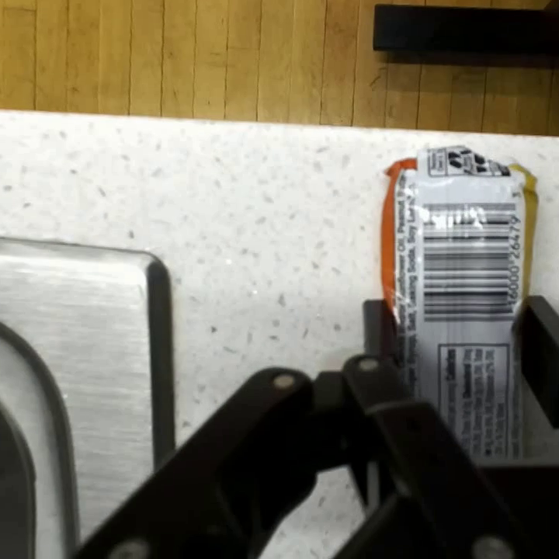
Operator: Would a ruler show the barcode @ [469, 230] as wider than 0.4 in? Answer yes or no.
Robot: yes
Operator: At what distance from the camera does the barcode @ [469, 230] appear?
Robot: I'd say 6.3 in.
